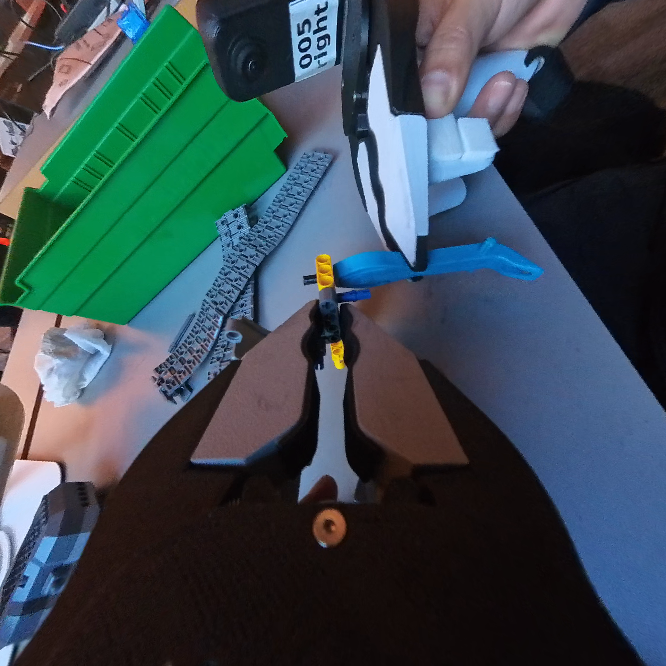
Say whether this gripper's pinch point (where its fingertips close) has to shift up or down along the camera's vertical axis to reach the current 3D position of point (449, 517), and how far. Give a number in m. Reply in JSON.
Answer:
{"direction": "down", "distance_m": 0.049}

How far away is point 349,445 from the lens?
77 mm

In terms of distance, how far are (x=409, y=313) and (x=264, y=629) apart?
0.159m

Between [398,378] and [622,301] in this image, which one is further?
[622,301]

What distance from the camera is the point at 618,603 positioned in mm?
105

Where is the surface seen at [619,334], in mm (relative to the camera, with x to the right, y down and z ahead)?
(210, 1, 205)

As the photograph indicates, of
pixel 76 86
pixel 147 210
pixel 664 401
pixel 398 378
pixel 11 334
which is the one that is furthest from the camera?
pixel 11 334

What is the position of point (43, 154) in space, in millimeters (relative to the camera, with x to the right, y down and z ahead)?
(-500, -308, 482)

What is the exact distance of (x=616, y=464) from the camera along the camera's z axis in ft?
0.379

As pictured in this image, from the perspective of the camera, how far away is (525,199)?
0.873ft

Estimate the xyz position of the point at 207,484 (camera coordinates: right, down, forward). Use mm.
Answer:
(-27, 32, 60)

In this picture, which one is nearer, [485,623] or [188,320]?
[485,623]

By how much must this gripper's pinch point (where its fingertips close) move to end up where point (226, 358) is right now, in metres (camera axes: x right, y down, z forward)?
(-0.084, 0.035, 0.069)

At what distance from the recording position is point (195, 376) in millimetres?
254

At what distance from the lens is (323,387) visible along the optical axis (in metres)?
0.190

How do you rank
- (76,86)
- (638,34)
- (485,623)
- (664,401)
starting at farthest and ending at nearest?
(638,34) → (76,86) → (664,401) → (485,623)

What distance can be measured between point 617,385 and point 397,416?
0.117m

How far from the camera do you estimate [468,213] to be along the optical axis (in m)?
0.179

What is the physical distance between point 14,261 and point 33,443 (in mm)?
235

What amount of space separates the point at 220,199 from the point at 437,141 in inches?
8.49

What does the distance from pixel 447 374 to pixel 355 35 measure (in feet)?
0.615

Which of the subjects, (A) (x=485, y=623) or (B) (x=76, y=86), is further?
(B) (x=76, y=86)

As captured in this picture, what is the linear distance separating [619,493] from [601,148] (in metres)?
0.511

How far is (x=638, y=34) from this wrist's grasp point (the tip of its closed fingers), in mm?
1414

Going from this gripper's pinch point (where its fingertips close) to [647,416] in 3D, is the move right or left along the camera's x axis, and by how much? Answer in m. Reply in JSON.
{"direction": "right", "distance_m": 0.130}

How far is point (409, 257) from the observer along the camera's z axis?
0.436 feet

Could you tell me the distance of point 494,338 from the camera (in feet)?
0.495
